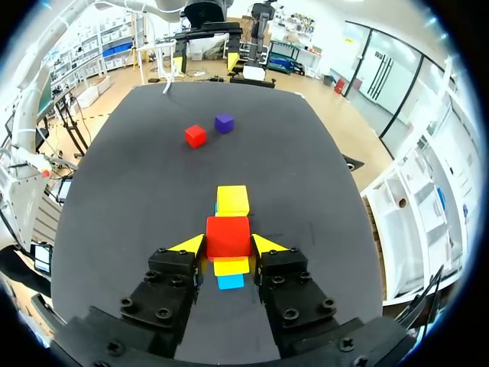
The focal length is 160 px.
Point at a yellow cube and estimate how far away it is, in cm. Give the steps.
Location: (233, 204)
Endpoints: (217, 200), (247, 200)
Apparent size = 247 - 217 = 30 px
Real size ~ 3.1 cm
Distance = focal length * real size / apparent size = 160 * 3.1 / 30 = 16.5 cm
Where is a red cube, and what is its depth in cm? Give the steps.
Location: (195, 135)
Endpoints: (187, 141), (204, 130)
Apparent size = sqrt((204 - 187)**2 + (141 - 130)**2) = 20 px
Real size ~ 3.9 cm
Distance = focal length * real size / apparent size = 160 * 3.9 / 20 = 31.2 cm
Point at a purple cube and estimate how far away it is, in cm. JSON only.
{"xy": [225, 121], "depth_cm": 33.3}
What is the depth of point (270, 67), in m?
2.873
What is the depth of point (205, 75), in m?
2.426
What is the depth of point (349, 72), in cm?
260.8
